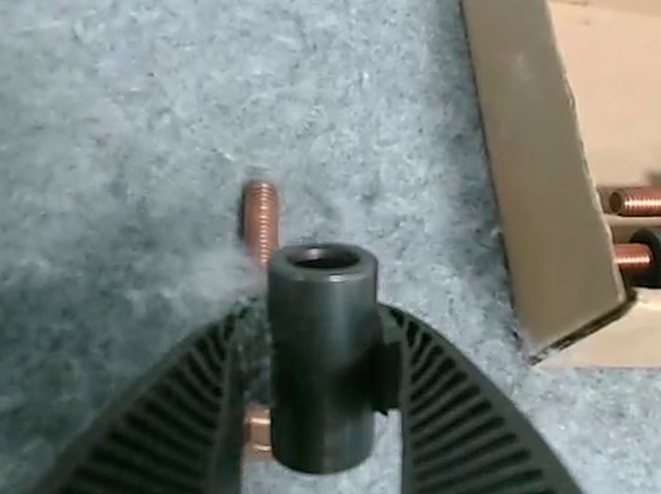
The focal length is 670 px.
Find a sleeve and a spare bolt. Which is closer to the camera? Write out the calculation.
Sleeve: pixel (321, 280), depth ≈ 10.9 cm
Spare bolt: pixel (260, 217), depth ≈ 18.3 cm
Depths: 10.9 < 18.3
Answer: sleeve
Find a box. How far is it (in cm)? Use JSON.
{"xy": [522, 130], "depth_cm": 19.6}
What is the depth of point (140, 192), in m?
0.183
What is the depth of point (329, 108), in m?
0.214
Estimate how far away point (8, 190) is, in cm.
17.4
